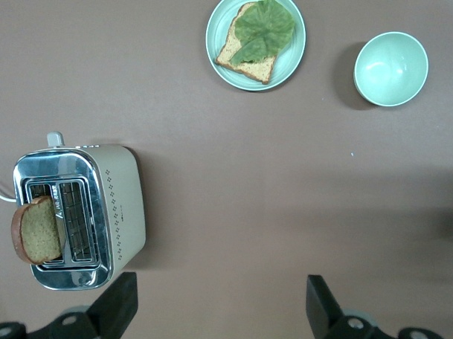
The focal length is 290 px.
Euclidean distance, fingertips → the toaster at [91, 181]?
~0.395 metres.
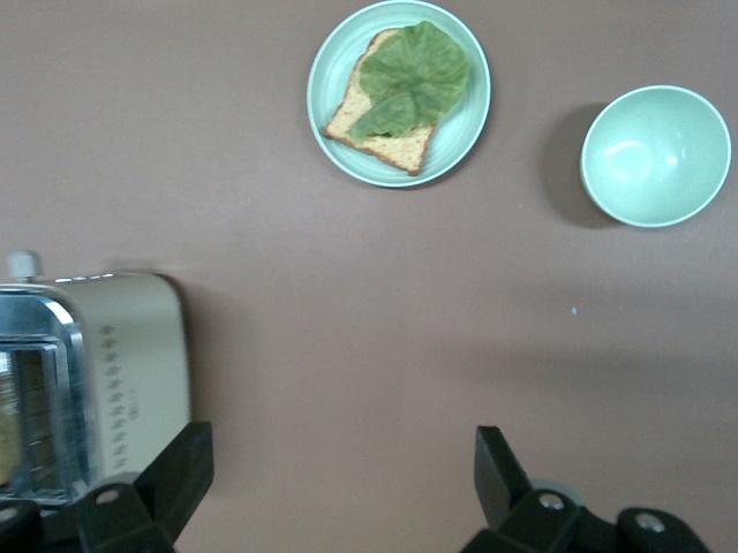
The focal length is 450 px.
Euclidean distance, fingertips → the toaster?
~0.343 metres.
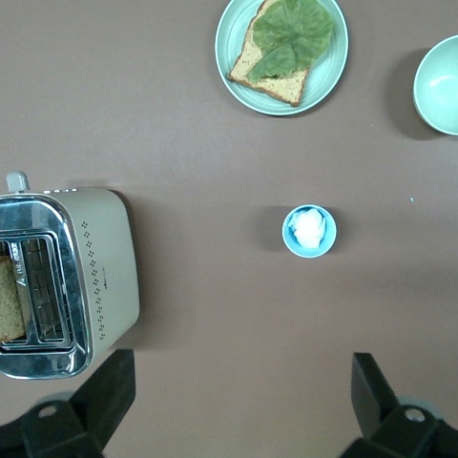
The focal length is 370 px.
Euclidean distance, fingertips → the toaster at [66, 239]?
~0.390 metres.
